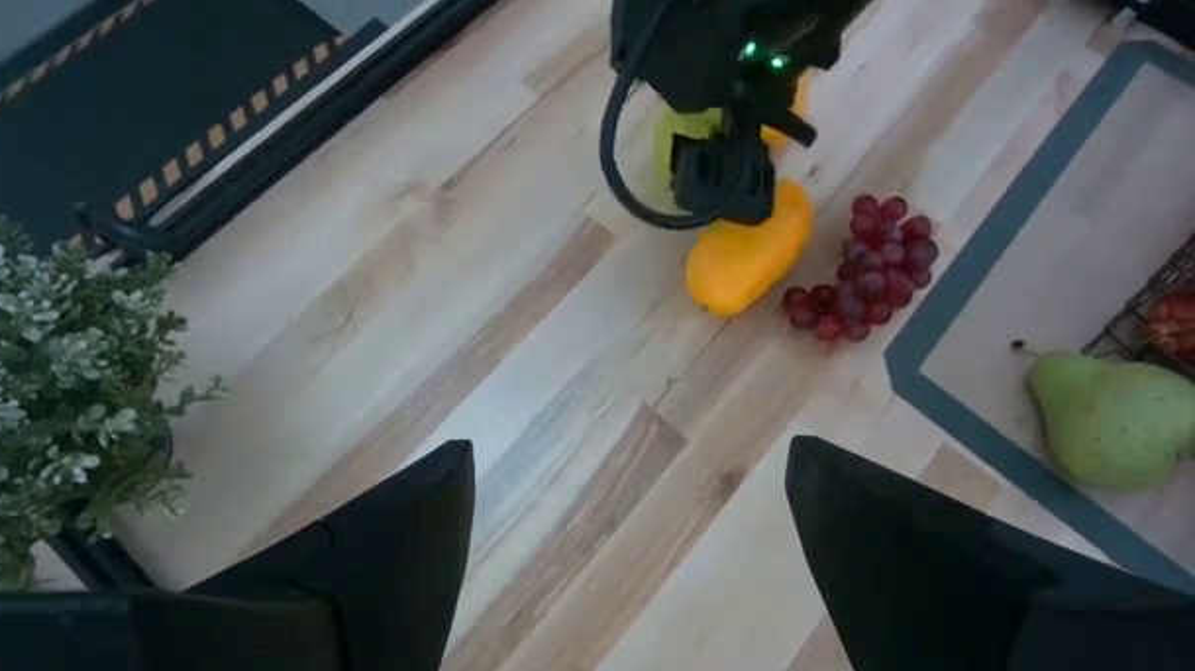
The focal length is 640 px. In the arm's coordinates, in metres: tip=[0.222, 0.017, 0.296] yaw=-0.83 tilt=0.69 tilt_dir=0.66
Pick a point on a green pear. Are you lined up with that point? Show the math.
Green pear: at (1119, 407)
Spot straight below the gripper: (561, 553)
Gap right in the picture: about 0.324 m
Gap up in the picture: about 0.077 m
Picture right, in the arm's axes = (cos(yaw), sin(yaw)) = (cos(-0.83), sin(-0.83)) = (0.675, -0.738)
Picture up, in the arm's axes = (-sin(yaw), cos(yaw)) = (0.738, 0.675)
Move = gap right * picture right + gap up * picture up = 0.324 * (0.675, -0.738) + 0.077 * (0.738, 0.675) = (0.276, -0.187) m
New position = tip + move = (0.222, 0.017) + (0.276, -0.187) = (0.498, -0.170) m
Length of the move = sqrt(0.276^2 + (-0.187)^2) = 0.333 m
Lined up (within 0.02 m)? 0.333 >= 0.02, so no
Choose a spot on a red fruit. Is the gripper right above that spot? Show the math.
Red fruit: at (827, 324)
Spot straight below the gripper: (561, 553)
Gap right in the picture: about 0.177 m
Gap up in the picture: about 0.145 m
Picture right, in the arm's axes = (cos(yaw), sin(yaw)) = (cos(-0.83), sin(-0.83)) = (0.675, -0.738)
Picture up, in the arm's axes = (-sin(yaw), cos(yaw)) = (0.738, 0.675)
Move = gap right * picture right + gap up * picture up = 0.177 * (0.675, -0.738) + 0.145 * (0.738, 0.675) = (0.226, -0.033) m
New position = tip + move = (0.222, 0.017) + (0.226, -0.033) = (0.448, -0.016) m
Length of the move = sqrt(0.226^2 + (-0.033)^2) = 0.228 m
Lined up (within 0.02 m)? 0.228 >= 0.02, so no
